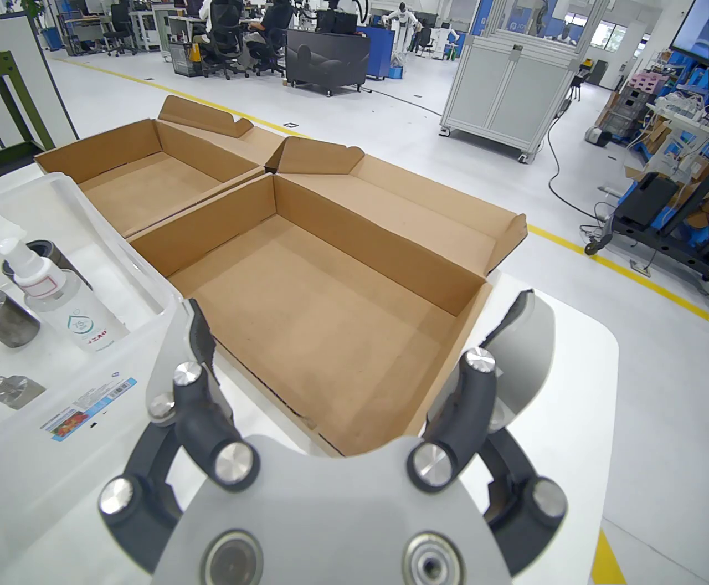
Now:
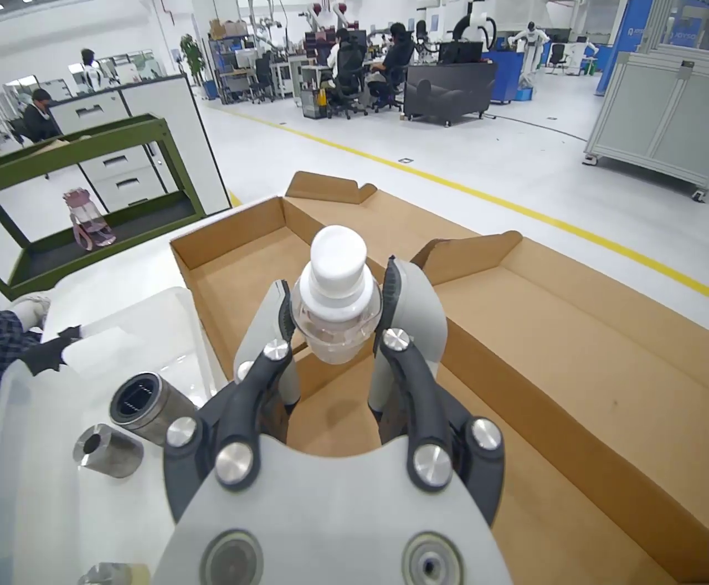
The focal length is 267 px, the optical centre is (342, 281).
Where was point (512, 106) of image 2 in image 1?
[386, 83]
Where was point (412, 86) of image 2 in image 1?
[292, 51]
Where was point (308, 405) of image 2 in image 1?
[199, 265]
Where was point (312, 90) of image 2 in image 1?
[183, 44]
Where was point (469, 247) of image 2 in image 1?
[320, 149]
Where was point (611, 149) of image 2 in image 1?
[460, 121]
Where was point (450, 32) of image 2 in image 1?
[326, 0]
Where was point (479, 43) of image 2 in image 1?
[354, 15]
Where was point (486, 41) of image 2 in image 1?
[360, 14]
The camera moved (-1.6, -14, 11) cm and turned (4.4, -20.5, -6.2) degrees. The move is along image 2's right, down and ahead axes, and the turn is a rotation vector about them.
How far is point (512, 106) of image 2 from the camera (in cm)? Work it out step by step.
In image 1: (386, 83)
Lens distortion: too large to triangulate
Depth by eye ≈ 382.6 cm
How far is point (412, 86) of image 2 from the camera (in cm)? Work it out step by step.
In image 1: (292, 51)
Lens distortion: too large to triangulate
Depth by eye ≈ 318.9 cm
